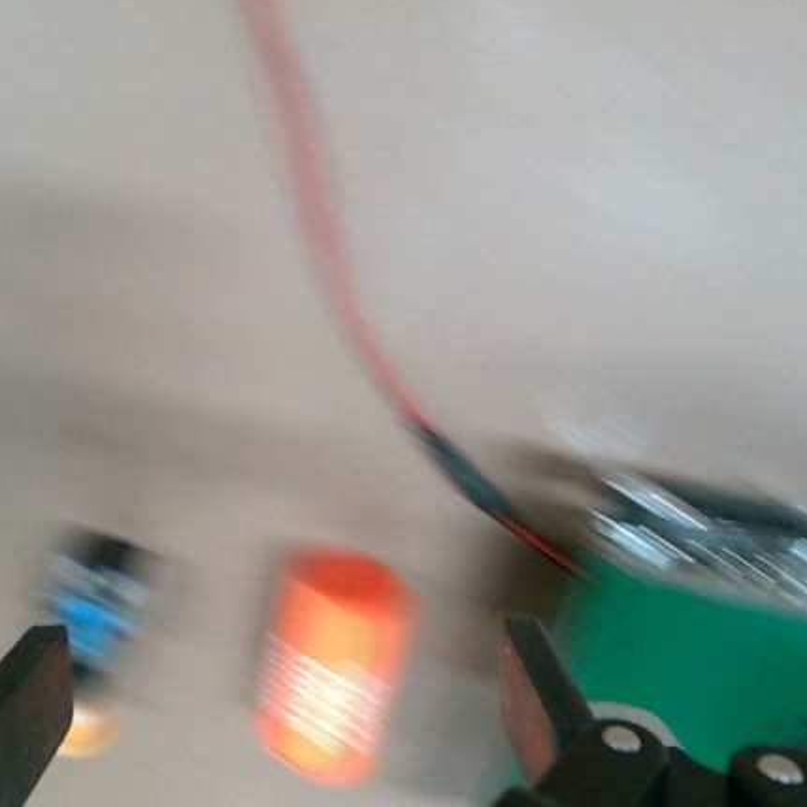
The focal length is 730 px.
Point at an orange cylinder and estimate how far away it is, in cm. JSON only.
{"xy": [340, 636], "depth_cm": 28.7}
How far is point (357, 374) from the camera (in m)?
0.305
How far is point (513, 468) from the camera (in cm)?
32.2
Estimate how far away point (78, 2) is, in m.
0.262
